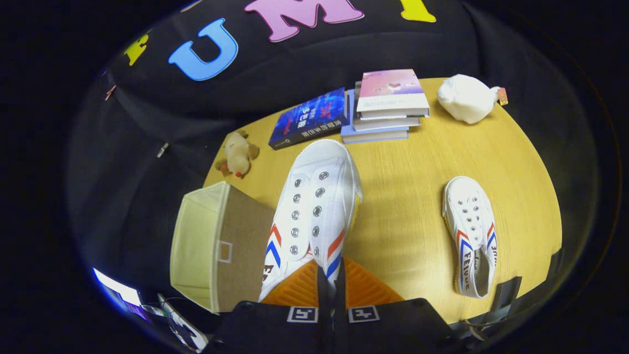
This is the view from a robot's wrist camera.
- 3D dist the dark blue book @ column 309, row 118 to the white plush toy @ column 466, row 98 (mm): 433
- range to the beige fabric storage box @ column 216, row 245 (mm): 248
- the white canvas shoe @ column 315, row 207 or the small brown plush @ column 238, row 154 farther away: small brown plush
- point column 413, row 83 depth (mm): 369
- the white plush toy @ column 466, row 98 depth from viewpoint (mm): 267
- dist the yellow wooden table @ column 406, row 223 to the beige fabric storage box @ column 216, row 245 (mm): 332
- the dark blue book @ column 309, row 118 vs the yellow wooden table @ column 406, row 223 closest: yellow wooden table
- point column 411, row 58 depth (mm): 510
